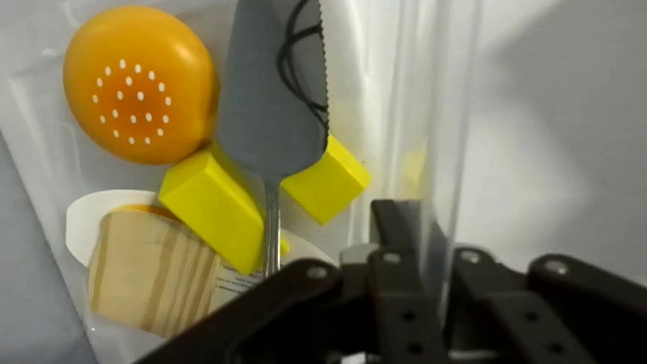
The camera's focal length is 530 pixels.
### How far is it from the surface at column 433, row 271 over to the orange bun at pixel column 136, row 89?
Roughly 5.9 in.

### How far is it from the surface at column 59, row 276 over to the surface at column 632, row 48?
Roughly 12.5 in.

### How far is it from the surface at column 356, row 59 over to the surface at column 634, row 201?
Roughly 5.1 in.

### How far is it from the surface at column 71, row 134 over to the surface at column 240, row 302?
Roughly 8.5 in.

### Identify the one closer to the camera: the surface at column 634, row 201 or the surface at column 59, row 276.
The surface at column 634, row 201.

### Depth estimate for the orange bun at pixel column 136, row 89, please.
Roughly 8.7 in.

